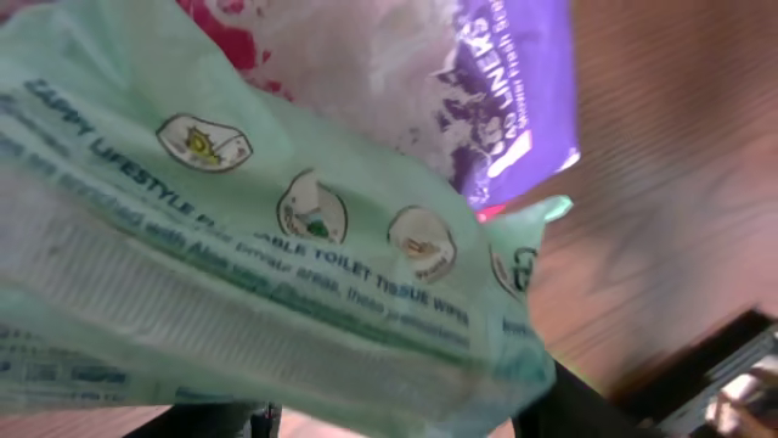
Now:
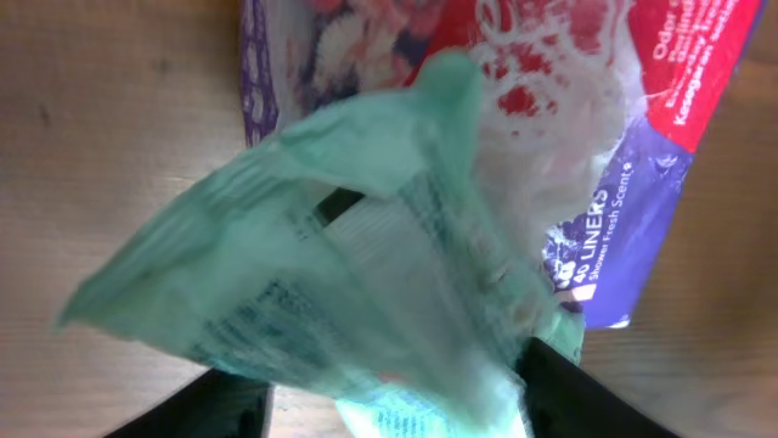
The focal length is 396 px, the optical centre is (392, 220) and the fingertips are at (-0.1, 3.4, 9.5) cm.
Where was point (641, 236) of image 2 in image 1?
[547, 50]
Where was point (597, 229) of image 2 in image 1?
[497, 67]
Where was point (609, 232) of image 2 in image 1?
[513, 64]
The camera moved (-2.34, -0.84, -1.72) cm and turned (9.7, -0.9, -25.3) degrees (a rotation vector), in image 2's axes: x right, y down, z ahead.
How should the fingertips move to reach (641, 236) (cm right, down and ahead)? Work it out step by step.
Same point in image 1: (547, 50)
Lens distortion: small
Corrected for the turn = (547, 50) rotated by (-9.7, 0.9, 25.3) degrees = (589, 201)
Disparity in x = 589 − 641 = -52 px
Pixels from centre = 589 − 392 = 197 px
Depth = (focal length × move right − pixels from centre × move ahead) ÷ disparity = (396 × (-2.34) − 197 × (-1.72)) ÷ (-52) = (-926.64 − (-338.84)) ÷ (-52) = -587.8 ÷ (-52) = 11.3 cm
Right of the camera = (x − centre x) × depth ÷ focal length = (641 − 392) × 11.3 ÷ 396 = 7.1 cm
Down from the camera = (y − centre y) × depth ÷ focal length = (236 − 220) × 11.3 ÷ 396 = 0.5 cm
Offset = (right, down, depth) − fingertips = (7.1, 0.5, 11.3) − (-0.1, 3.4, 9.5) = (7.2, -2.9, 1.8) cm
Between the fingers? no
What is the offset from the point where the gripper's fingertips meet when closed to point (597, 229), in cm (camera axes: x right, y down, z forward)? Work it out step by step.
Same point in image 1: (497, 67)
Lens distortion: small
Corrected for the turn = (497, 67) rotated by (-9.7, 0.9, 25.3) degrees = (539, 195)
Disparity in x = 539 − 597 = -58 px
Pixels from centre = 539 − 392 = 147 px
Depth = (focal length × move right − pixels from centre × move ahead) ÷ disparity = (396 × (-2.34) − 147 × (-1.72)) ÷ (-58) = (-926.64 − (-252.84)) ÷ (-58) = -673.8 ÷ (-58) = 11.6 cm
Right of the camera = (x − centre x) × depth ÷ focal length = (597 − 392) × 11.6 ÷ 396 = 6.0 cm
Down from the camera = (y − centre y) × depth ÷ focal length = (229 − 220) × 11.6 ÷ 396 = 0.3 cm
Offset = (right, down, depth) − fingertips = (6.0, 0.3, 11.6) − (-0.1, 3.4, 9.5) = (6.1, -3.1, 2.1) cm
Between the fingers? no
